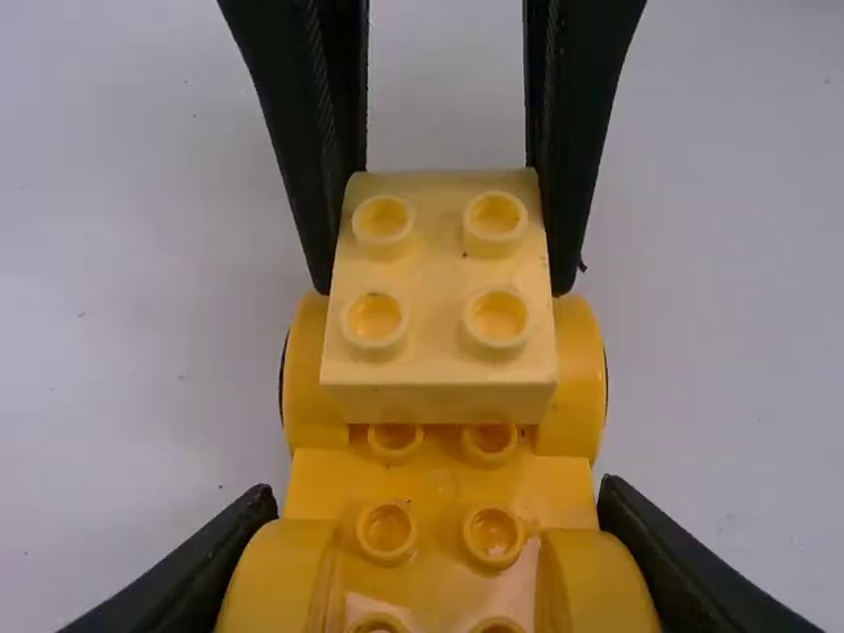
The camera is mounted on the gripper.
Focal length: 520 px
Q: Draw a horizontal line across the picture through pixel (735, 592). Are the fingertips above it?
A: yes
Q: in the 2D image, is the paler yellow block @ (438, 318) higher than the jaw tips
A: yes
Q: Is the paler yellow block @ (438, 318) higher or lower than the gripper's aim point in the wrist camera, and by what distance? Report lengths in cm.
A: 4.0 up
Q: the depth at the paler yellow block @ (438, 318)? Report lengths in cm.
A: 7.4
